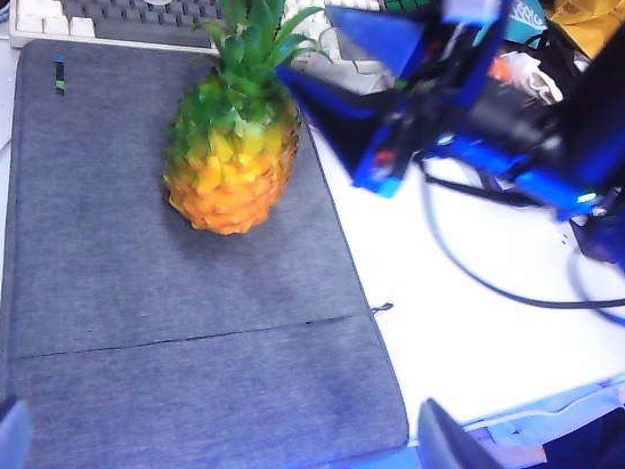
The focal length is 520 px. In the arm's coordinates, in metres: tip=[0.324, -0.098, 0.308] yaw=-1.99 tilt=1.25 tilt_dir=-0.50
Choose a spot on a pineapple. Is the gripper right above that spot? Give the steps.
Pineapple: pixel (233, 131)
Spot straight below the gripper: below the image
Error right in the image ≈ 0.015 m
Error up in the image ≈ 0.228 m
Image right, in the arm's axes = (cos(yaw), sin(yaw)) = (cos(-1.99), sin(-1.99)) = (-0.407, -0.913)
Image up, in the arm's axes = (-sin(yaw), cos(yaw)) = (0.913, -0.407)
Move = error right · image right + error up · image up = 0.015 · (-0.407, -0.913) + 0.228 · (0.913, -0.407) = (0.202, -0.106) m
New position = tip + move = (0.324, -0.098) + (0.202, -0.106) = (0.526, -0.204) m
Length of the move = √(0.202² + (-0.106)²) = 0.228 m
Lined up (within 0.02 m)? 0.228 ≥ 0.02, so no
